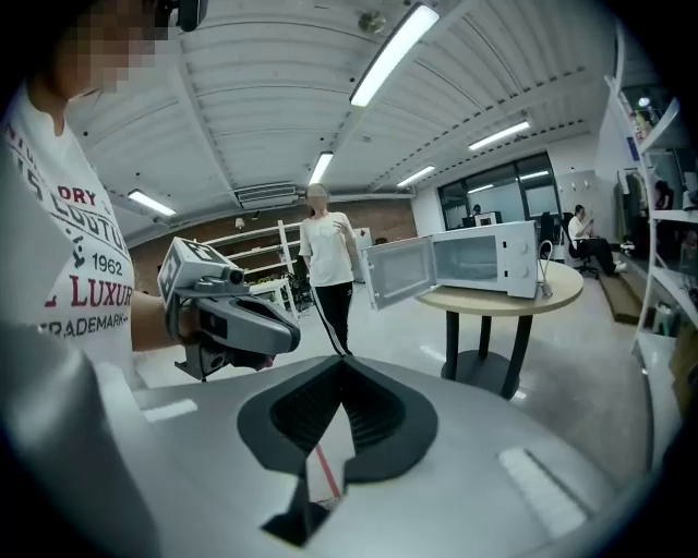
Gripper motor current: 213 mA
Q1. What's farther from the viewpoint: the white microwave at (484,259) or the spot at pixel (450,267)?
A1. The spot at pixel (450,267)

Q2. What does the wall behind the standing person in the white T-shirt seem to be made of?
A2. It seems to be made of brick.

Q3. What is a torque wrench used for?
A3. A torque wrench is used to tighten a bolt or nut to a specific torque.

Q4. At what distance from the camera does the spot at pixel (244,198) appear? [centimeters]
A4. 338 centimeters

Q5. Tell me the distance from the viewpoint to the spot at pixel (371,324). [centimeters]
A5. 237 centimeters

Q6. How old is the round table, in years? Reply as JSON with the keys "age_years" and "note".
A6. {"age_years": null, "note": "The table's age can't be told from the photo."}

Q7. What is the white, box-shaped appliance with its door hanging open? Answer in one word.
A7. Microwave

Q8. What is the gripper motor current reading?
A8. 213 mA

